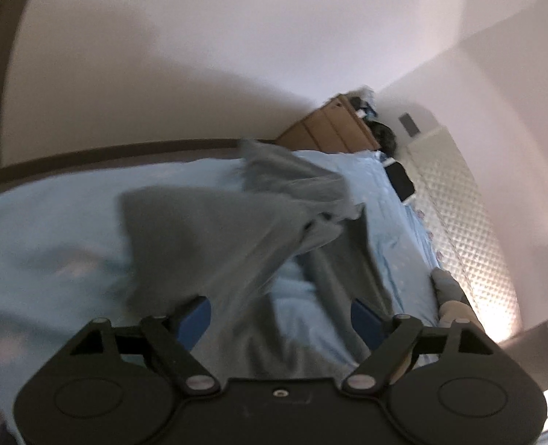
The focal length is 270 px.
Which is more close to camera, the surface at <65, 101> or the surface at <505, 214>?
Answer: The surface at <65, 101>, I think.
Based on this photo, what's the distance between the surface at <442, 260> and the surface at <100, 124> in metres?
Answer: ~2.09 meters
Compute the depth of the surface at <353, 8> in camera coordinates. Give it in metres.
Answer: About 0.76 meters from the camera.
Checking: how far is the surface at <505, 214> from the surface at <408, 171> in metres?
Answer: Best guess: 0.82 meters.
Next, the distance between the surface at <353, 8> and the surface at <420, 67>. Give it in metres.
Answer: Just about 1.16 meters.
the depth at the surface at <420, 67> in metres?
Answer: It's about 1.55 meters away.
